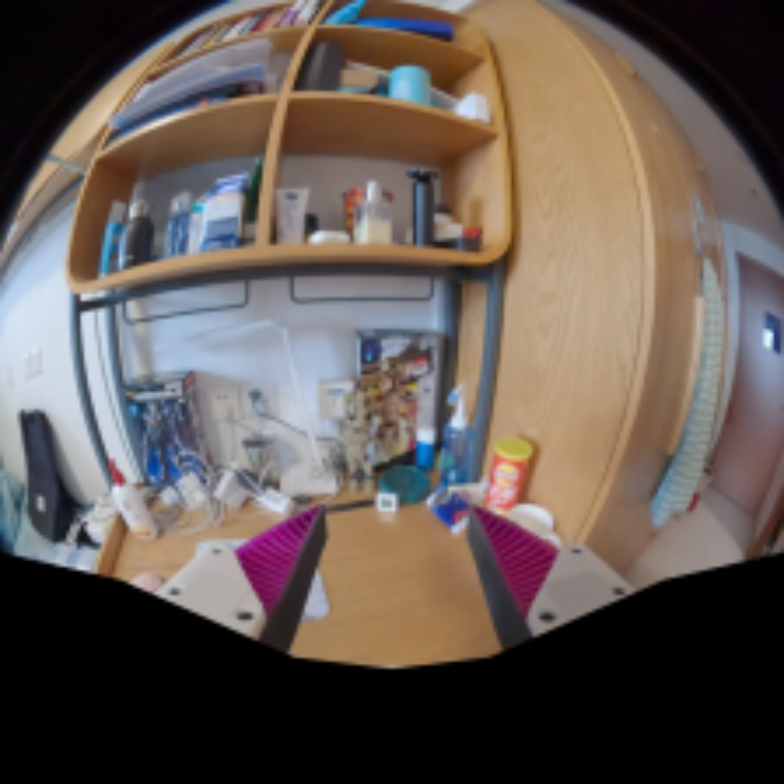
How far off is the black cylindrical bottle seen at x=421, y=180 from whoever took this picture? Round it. 43 cm.
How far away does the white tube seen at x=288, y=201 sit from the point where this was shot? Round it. 42 cm.
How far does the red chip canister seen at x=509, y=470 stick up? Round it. 22 cm.
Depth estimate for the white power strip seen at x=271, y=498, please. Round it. 64 cm.
